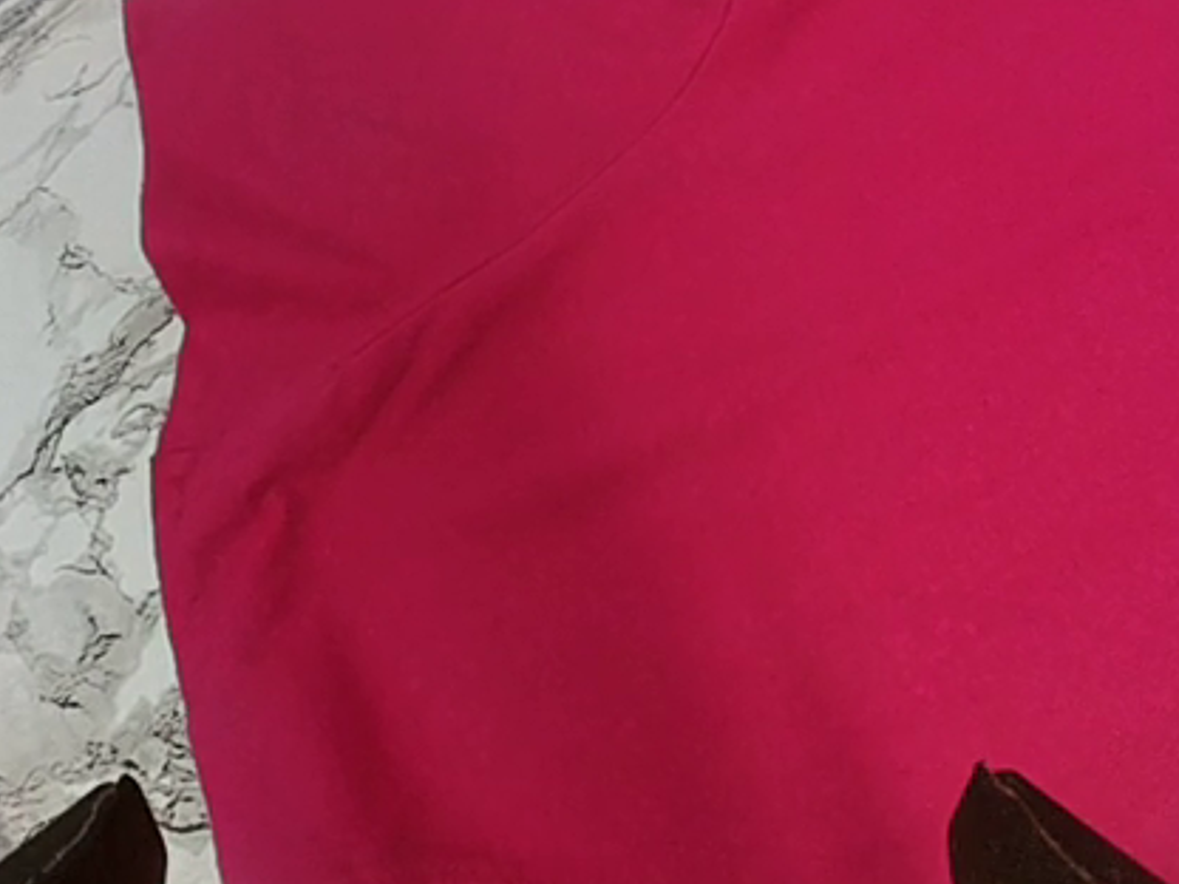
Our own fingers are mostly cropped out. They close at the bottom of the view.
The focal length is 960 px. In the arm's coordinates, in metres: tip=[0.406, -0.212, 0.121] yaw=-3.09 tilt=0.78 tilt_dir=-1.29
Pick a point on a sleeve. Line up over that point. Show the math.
Sleeve: pixel (381, 89)
Where the gripper would land: (671, 754)
Offset right in the image ≈ -0.073 m
Offset up in the image ≈ 0.178 m
Image right, in the arm's axes = (cos(yaw), sin(yaw)) = (cos(-3.09), sin(-3.09)) = (-0.999, -0.052)
Image up, in the arm's axes = (-sin(yaw), cos(yaw)) = (0.052, -0.999)
Move = offset right * image right + offset up * image up = -0.073 * (-0.999, -0.052) + 0.178 * (0.052, -0.999) = (0.082, -0.174) m
New position = tip + move = (0.406, -0.212) + (0.082, -0.174) = (0.488, -0.386) m
Length of the move = sqrt(0.082^2 + (-0.174)^2) = 0.192 m
Lined up before the move (within 0.02 m)? 0.192 >= 0.02, so no
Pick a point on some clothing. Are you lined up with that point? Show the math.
Clothing: pixel (786, 381)
Where the gripper would land: (671, 754)
Offset right in the image ≈ 0.030 m
Offset up in the image ≈ 0.082 m
Image right, in the arm's axes = (cos(yaw), sin(yaw)) = (cos(-3.09), sin(-3.09)) = (-0.999, -0.052)
Image up, in the arm's axes = (-sin(yaw), cos(yaw)) = (0.052, -0.999)
Move = offset right * image right + offset up * image up = 0.030 * (-0.999, -0.052) + 0.082 * (0.052, -0.999) = (-0.026, -0.083) m
New position = tip + move = (0.406, -0.212) + (-0.026, -0.083) = (0.380, -0.295) m
Length of the move = sqrt((-0.026)^2 + (-0.083)^2) = 0.087 m
Lined up (within 0.02 m)? 0.087 >= 0.02, so no
